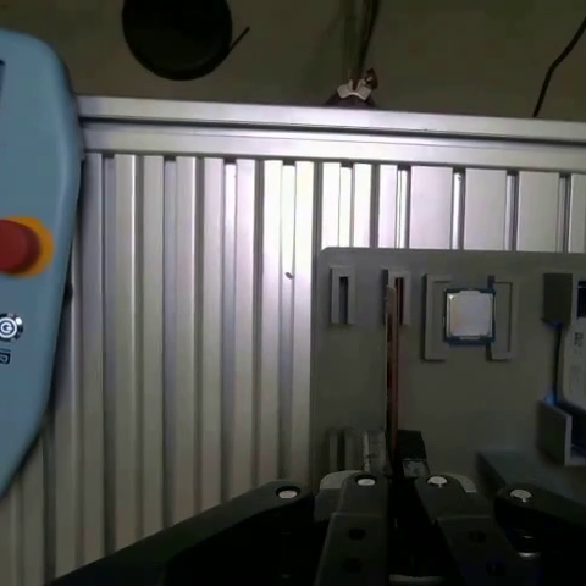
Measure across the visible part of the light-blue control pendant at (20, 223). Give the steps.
True size: about 25.8 cm
Edges: (20, 34), (20, 463)
Apparent size = 463 - 34 = 429 px
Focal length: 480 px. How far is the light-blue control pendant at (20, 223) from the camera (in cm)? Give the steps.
Depth = focal length * true size / apparent size = 480 * 25.8 / 429 = 28.9 cm
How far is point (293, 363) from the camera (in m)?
0.335
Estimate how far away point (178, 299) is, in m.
0.326
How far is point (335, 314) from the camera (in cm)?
32.2
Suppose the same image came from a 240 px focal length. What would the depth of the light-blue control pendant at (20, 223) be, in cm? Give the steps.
Depth = focal length * true size / apparent size = 240 * 25.8 / 429 = 14.4 cm
